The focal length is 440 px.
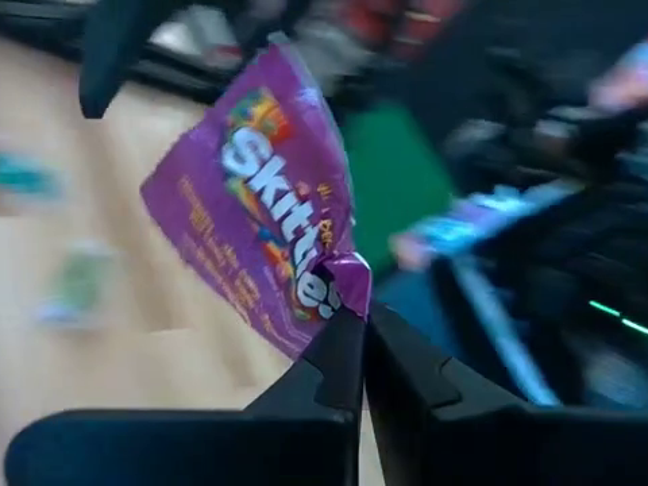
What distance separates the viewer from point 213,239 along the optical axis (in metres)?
0.129

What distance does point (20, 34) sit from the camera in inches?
15.78

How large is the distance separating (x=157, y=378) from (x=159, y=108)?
1.074ft

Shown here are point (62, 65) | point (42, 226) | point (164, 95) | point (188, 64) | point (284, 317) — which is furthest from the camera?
point (188, 64)

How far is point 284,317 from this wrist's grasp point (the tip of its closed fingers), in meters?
0.024

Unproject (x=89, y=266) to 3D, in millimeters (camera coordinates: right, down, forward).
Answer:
(-173, 17, 322)

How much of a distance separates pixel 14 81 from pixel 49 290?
0.208 meters

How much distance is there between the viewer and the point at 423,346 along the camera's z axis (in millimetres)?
79

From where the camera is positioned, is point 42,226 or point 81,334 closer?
point 81,334

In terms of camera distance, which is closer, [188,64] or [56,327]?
[56,327]

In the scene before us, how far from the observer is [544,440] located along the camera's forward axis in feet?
0.116

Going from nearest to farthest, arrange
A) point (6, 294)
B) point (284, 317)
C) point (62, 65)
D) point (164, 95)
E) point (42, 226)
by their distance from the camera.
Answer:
1. point (284, 317)
2. point (6, 294)
3. point (42, 226)
4. point (62, 65)
5. point (164, 95)

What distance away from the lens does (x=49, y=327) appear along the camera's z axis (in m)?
0.279

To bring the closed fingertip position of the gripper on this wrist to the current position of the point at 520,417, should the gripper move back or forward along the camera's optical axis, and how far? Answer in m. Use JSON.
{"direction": "back", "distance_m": 0.072}

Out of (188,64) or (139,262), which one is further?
(188,64)

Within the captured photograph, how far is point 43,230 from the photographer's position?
1.035 ft

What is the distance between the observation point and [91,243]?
334 mm

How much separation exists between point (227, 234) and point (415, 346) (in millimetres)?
69

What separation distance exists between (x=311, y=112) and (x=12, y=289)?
26.2 cm

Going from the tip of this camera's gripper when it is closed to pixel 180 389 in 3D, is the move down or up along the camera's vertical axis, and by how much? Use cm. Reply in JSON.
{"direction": "down", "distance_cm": 8.7}

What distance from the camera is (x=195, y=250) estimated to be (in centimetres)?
13.3

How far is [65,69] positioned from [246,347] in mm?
326

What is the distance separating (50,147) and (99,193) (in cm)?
5.3

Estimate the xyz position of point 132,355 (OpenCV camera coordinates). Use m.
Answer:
(-0.135, 0.080, 0.308)

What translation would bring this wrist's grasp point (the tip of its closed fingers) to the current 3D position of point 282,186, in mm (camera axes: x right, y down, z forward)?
(-21, -35, 7)

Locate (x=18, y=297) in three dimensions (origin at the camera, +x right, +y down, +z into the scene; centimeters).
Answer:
(-19.5, 3.5, 27.6)

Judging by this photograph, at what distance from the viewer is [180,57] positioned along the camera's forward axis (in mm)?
568
